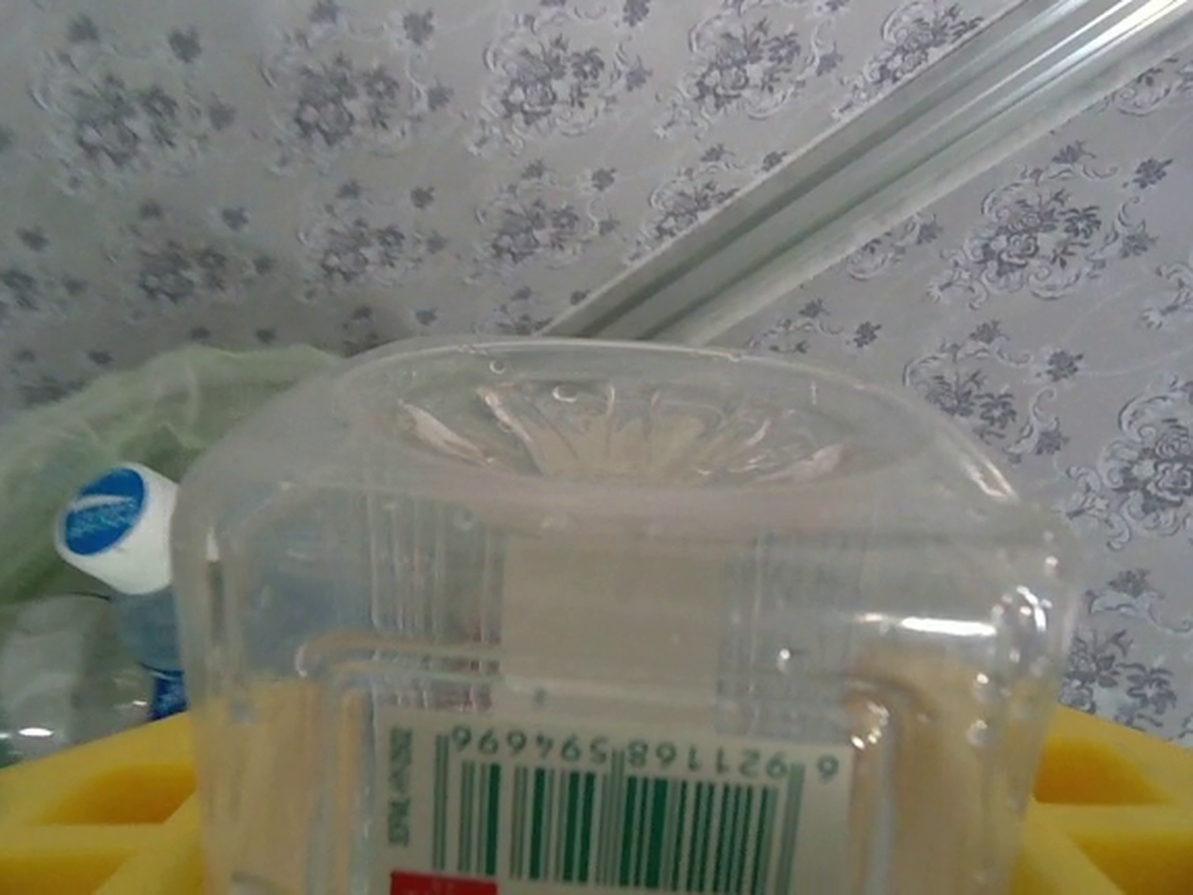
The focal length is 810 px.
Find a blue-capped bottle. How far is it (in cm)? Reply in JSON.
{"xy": [113, 530], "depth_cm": 20.5}
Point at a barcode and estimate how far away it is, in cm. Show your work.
Pixel: (602, 827)
Edge pixels: (431, 804), (797, 834)
Apparent size = √((797 - 431)² + (834 - 804)²) = 367 px
Real size ≈ 2.6 cm
Distance = focal length × real size / apparent size = 810 × 2.6 / 367 = 5.7 cm
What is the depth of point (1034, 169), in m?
0.360
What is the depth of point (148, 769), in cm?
7.1
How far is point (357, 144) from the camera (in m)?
0.353
